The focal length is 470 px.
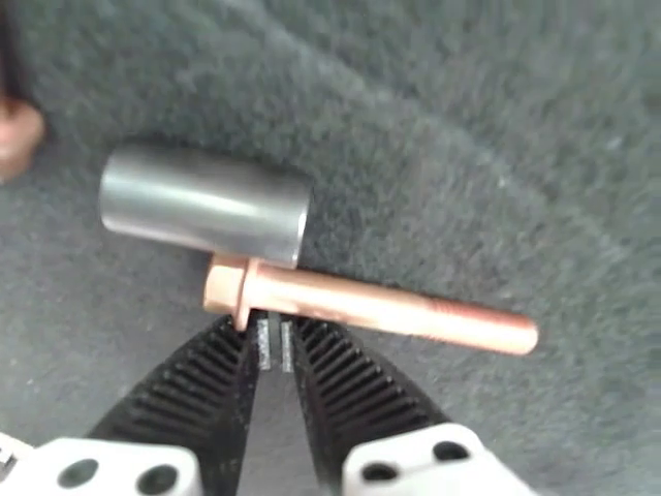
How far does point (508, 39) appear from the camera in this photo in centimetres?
7.8

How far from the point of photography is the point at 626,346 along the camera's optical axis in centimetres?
11.6

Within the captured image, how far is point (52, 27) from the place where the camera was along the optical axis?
89mm

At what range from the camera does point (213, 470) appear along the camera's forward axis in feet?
0.26

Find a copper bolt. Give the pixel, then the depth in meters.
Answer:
(362,304), 0.115 meters

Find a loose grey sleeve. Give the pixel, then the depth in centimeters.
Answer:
(208, 203), 9.6 centimeters

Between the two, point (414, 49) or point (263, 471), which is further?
point (263, 471)

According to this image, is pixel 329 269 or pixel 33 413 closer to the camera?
pixel 329 269

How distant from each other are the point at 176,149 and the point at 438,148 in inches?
2.15

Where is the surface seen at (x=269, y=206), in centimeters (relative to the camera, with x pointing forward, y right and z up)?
(9.7, -1.3, 0.8)

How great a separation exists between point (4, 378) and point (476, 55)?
0.19 metres

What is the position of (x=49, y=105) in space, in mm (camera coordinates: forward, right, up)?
(99, -60, 30)

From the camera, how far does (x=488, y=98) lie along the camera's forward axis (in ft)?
0.28

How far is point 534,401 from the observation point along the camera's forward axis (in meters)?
0.14

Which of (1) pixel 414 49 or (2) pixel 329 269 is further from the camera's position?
(2) pixel 329 269

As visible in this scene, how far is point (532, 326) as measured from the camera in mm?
116

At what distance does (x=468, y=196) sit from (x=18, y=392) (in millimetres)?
181

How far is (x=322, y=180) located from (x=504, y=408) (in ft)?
0.30

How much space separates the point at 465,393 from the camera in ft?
0.46
